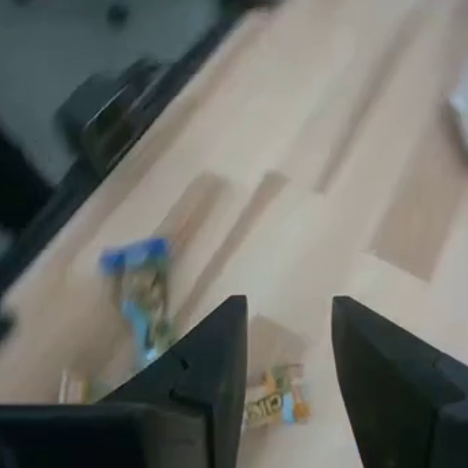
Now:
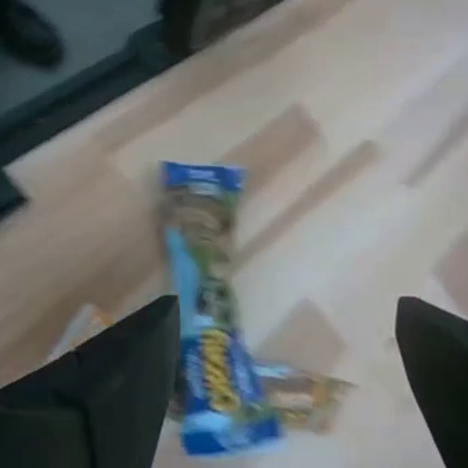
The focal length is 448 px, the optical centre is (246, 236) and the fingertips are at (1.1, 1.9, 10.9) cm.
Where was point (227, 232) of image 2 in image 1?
[160, 285]
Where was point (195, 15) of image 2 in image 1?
[88, 148]
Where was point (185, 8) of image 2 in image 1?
[80, 146]
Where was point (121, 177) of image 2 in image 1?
[81, 277]
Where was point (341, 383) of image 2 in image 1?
[292, 368]
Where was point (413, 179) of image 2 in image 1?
[323, 184]
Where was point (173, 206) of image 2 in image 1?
[121, 282]
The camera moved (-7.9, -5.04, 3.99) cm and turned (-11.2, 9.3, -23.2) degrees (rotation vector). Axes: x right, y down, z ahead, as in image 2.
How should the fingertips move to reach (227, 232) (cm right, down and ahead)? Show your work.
Same point in image 1: (160, 285)
Lens distortion: small
Without the rotation = (160, 285) rotated by (11.2, -9.3, 23.2) degrees = (87, 144)
Disparity in x = 87 - 227 = -140 px
Pixels from centre = 87 - 246 = -159 px
Depth = (focal length × move right - pixels from centre × move ahead) / disparity = (448 × (-7.9) - (-159) × 3.99) / (-140) = (-3539.2 - (-634.41)) / (-140) = -2904.79 / (-140) = 20.7 cm
Right of the camera = (x - centre x) × depth / focal length = (227 - 246) × 20.7 / 448 = -0.9 cm
Down from the camera = (y - centre y) × depth / focal length = (232 - 236) × 20.7 / 448 = -0.2 cm
Offset = (right, down, depth) - fingertips = (-0.9, -0.2, 20.7) - (1.1, 1.9, 10.9) = (-2.0, -2.1, 9.8) cm
Between the fingers? no
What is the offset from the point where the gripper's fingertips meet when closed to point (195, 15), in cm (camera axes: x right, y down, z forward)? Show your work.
Same point in image 1: (88, 148)
Lens distortion: small
Without the rotation = (88, 148) rotated by (11.2, -9.3, 23.2) degrees = (62, -37)
Disparity in x = 62 - 195 = -133 px
Pixels from centre = 62 - 246 = -184 px
Depth = (focal length × move right - pixels from centre × move ahead) / disparity = (448 × (-7.9) - (-184) × 3.99) / (-133) = (-3539.2 - (-734.16)) / (-133) = -2805.04 / (-133) = 21.1 cm
Right of the camera = (x - centre x) × depth / focal length = (195 - 246) × 21.1 / 448 = -2.4 cm
Down from the camera = (y - centre y) × depth / focal length = (15 - 236) × 21.1 / 448 = -10.4 cm
Offset = (right, down, depth) - fingertips = (-2.4, -10.4, 21.1) - (1.1, 1.9, 10.9) = (-3.5, -12.3, 10.2) cm
Between the fingers? no
